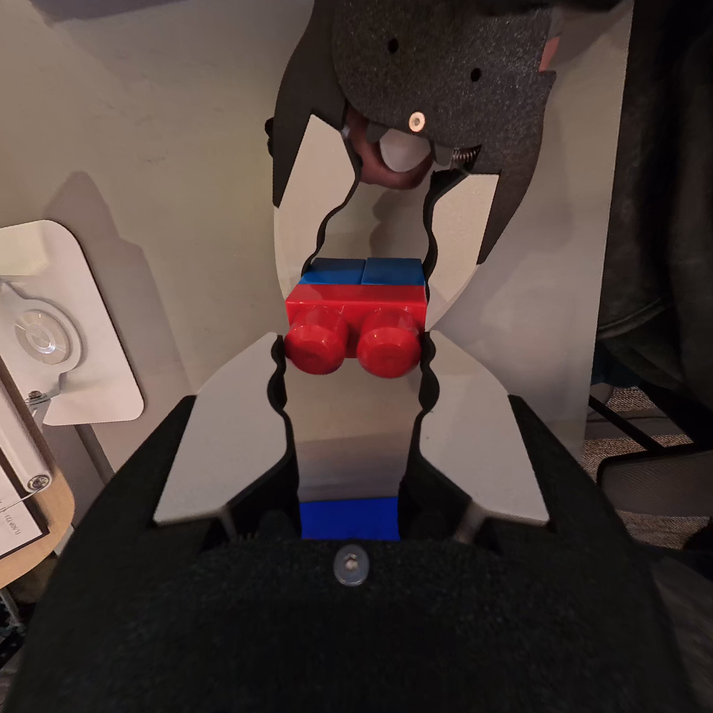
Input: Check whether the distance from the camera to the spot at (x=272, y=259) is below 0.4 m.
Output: yes
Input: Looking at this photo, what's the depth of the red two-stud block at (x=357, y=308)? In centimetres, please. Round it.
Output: ~13 cm
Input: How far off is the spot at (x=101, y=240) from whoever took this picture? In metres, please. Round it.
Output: ~0.30 m
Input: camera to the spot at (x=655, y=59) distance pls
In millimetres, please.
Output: ~258 mm
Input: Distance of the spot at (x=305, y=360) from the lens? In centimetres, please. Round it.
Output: ~13 cm
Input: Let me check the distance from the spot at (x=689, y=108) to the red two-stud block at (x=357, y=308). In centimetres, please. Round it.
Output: ~35 cm
